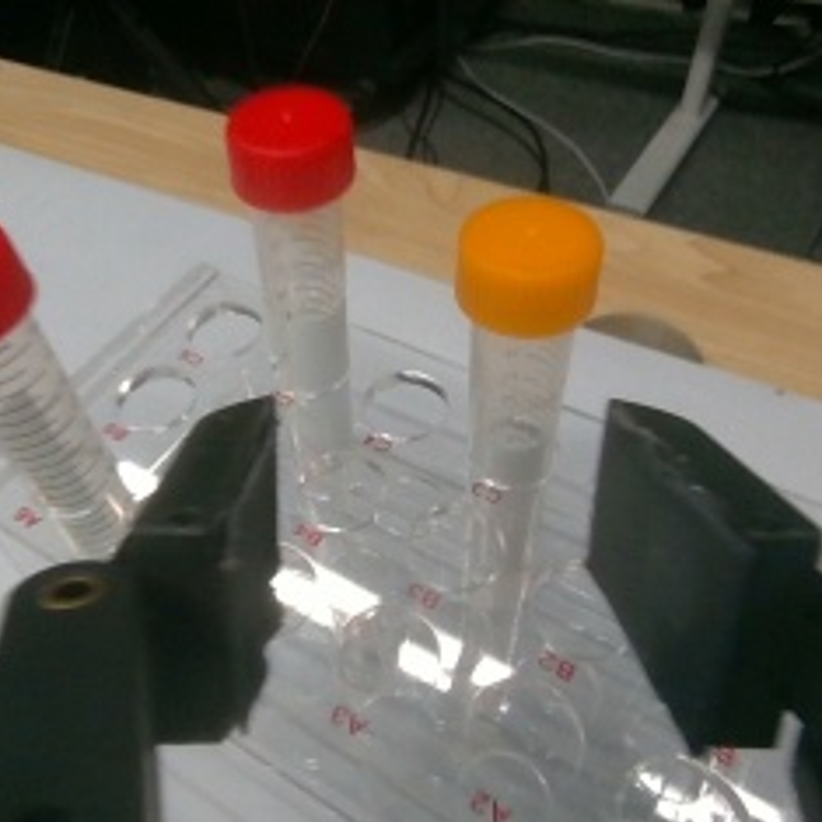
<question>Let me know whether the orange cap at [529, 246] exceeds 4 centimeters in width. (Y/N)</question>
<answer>N</answer>
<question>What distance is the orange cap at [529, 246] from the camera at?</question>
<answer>10.8 centimeters</answer>
